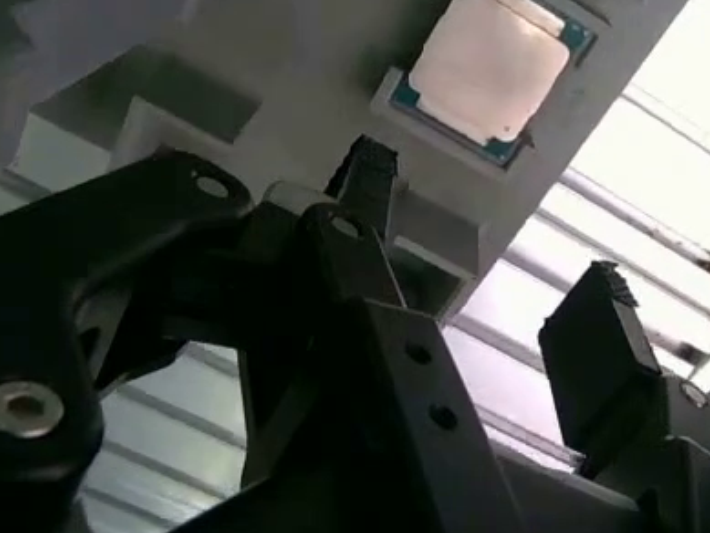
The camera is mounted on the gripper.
Q1. Pixel (406,33) is how far from the camera? Answer in a sentence.
A1. The camera is separated from pixel (406,33) by 9.6 in.

Q2. camera to pixel (114,517) distance pls
Answer in a sentence.
A2. Along the camera's viewing axis, pixel (114,517) is 15.6 in out.

Q3. quick q: pixel (83,307) farther from cam than pixel (553,192)? (Y/N)
A3. N

Q4. Work out how much farther pixel (619,216) lies from the camera than pixel (356,303) does. Answer in a sentence.
A4. The distance from the camera to pixel (619,216) minus the distance to pixel (356,303) comes out to 7.0 in.

Q5. How far off is pixel (208,261) from whoever took this picture? Answer in a sentence.
A5. The camera sees pixel (208,261) at a depth of 4.1 in.

Q6. Estimate the true distance between pixel (83,307) and pixel (356,303). Answer in a sentence.
A6. The real-world distance between pixel (83,307) and pixel (356,303) is approximately 1.3 in.

Q7. Kindly provide the distance between pixel (619,216) and pixel (406,33). Answer in a sentence.
A7. In the real scene, pixel (619,216) and pixel (406,33) are separated by 4.2 in, point to point.

Q8. Estimate the real-world distance between pixel (208,261) and pixel (114,517). Answer in a sentence.
A8. Pixel (114,517) lies at a distance from pixel (208,261) of about 13.3 in.

